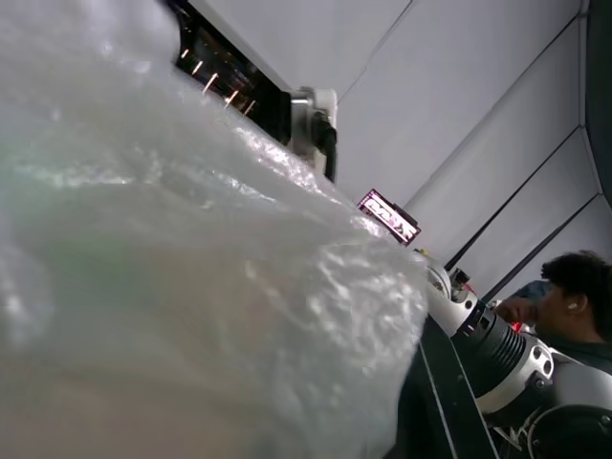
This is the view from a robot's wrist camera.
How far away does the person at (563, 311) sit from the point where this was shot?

39.4in.

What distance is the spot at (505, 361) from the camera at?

9.1in.

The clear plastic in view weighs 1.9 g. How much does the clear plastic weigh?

1.9 g

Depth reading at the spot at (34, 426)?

1.7in.

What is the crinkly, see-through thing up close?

It is a piece of clear plastic, likely a bag or wrapping.

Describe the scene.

Crinkled, translucent plastic fills much of the view, very close to the camera. Behind it are white and black robotic equipment and a lit screen, set against pale panelled surfaces. A person with dark curly hair is at the lower right.

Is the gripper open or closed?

Can't tell; its jaws aren't clearly visible.

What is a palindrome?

A palindrome is a word or phrase that reads the same forwards and backwards.

